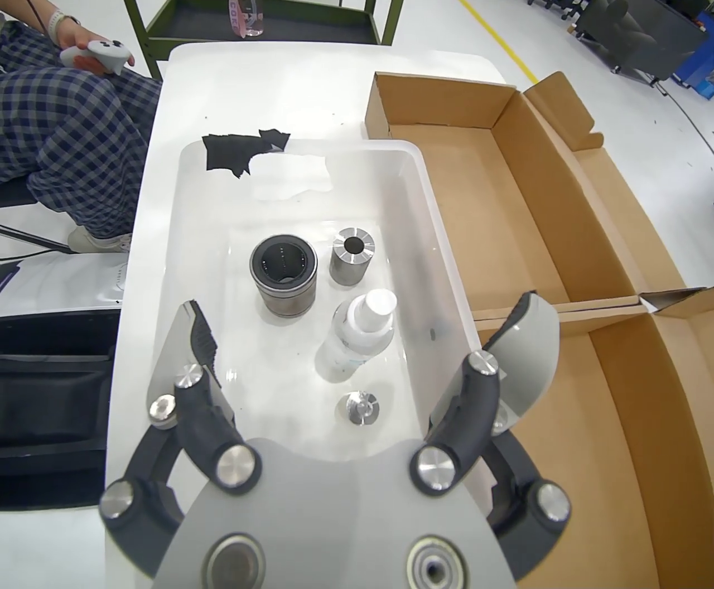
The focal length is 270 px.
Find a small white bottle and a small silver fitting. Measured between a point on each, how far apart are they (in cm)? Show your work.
Small white bottle: pixel (358, 337), depth ≈ 14.7 cm
Small silver fitting: pixel (362, 406), depth ≈ 19.3 cm
Offset across the image ≈ 6.1 cm
Depth offset = 19.3 − 14.7 = 4.6 cm
Straight-line distance = √(offset across the image² + depth offset²) = √(6.1² + 4.6²) = 7.6 cm
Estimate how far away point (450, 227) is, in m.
0.320
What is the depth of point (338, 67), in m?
0.430
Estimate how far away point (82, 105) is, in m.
0.331
